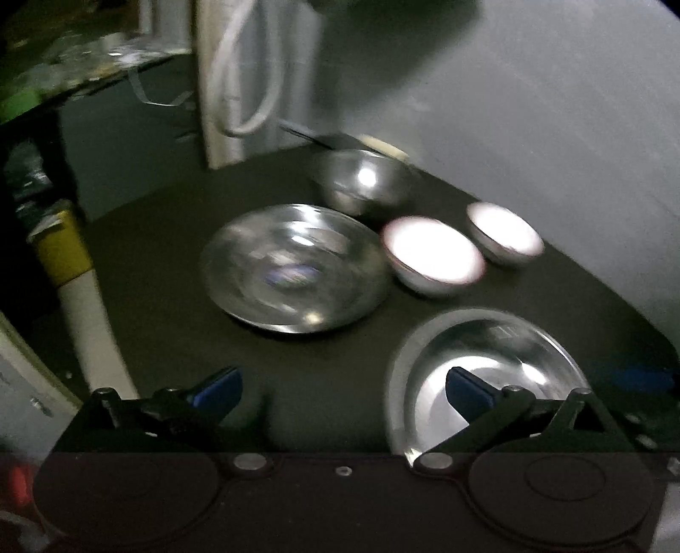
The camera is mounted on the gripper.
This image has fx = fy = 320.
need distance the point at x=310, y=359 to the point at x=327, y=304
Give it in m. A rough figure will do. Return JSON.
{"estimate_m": 0.05}
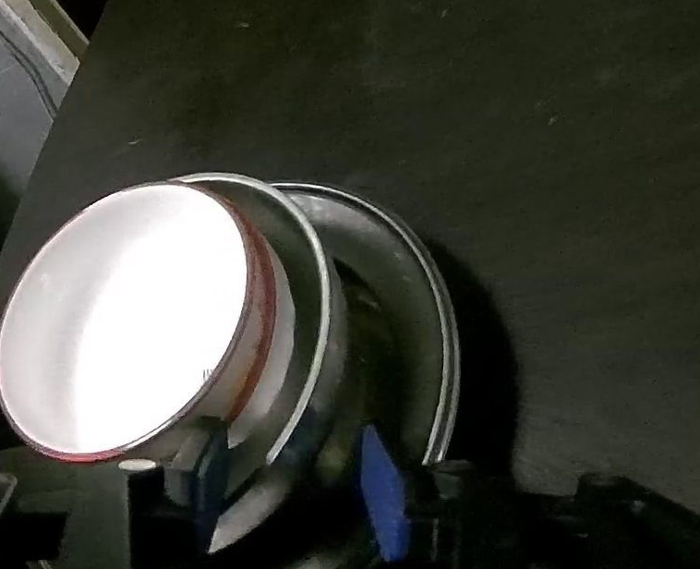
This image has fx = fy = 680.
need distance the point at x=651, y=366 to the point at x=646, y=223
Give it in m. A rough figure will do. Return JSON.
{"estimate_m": 0.05}
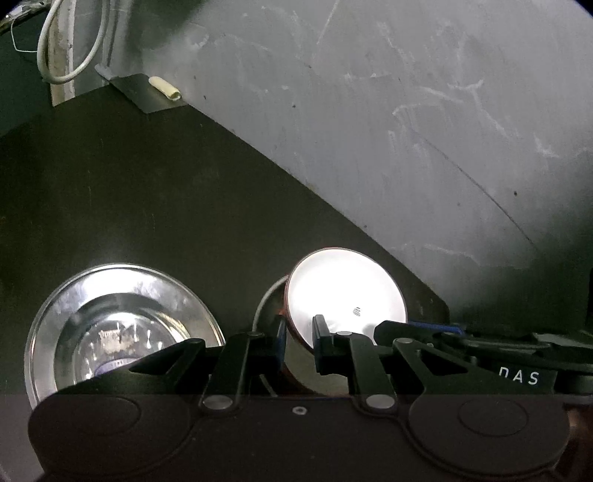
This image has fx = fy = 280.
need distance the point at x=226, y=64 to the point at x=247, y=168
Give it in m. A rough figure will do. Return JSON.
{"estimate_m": 0.16}
